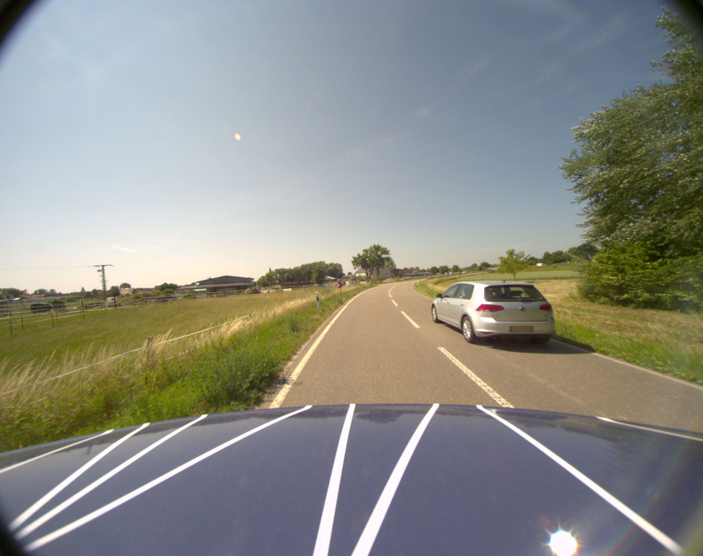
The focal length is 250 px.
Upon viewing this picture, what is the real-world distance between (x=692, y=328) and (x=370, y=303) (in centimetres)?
1363

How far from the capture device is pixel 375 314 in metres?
11.0

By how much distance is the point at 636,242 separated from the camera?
516 inches

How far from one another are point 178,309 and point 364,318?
3512cm

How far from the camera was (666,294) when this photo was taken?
12004 mm

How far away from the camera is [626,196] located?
12871 millimetres

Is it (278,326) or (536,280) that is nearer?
(278,326)

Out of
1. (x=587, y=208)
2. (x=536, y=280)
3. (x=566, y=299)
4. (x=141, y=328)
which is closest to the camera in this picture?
(x=566, y=299)

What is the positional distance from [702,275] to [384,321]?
12717mm

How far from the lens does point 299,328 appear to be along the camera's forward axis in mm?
7336

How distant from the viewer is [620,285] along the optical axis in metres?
13.5

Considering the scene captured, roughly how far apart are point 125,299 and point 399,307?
218 feet

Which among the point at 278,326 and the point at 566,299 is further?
the point at 278,326

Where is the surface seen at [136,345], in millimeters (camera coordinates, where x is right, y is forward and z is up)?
(-10351, 11832, -3104)

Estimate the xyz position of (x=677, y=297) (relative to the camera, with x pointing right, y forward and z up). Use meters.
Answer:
(14.69, 11.19, -0.75)

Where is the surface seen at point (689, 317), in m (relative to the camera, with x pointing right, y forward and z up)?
(15.01, 11.01, -1.62)

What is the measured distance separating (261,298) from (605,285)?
43934 millimetres

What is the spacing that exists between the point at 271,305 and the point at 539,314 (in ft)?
88.4

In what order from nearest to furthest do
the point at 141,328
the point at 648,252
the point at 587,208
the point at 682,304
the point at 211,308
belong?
the point at 682,304
the point at 648,252
the point at 587,208
the point at 141,328
the point at 211,308

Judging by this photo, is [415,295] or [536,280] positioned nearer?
[415,295]

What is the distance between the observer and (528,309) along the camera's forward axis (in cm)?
379

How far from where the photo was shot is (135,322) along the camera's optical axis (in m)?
22.3

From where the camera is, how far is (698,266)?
9910mm
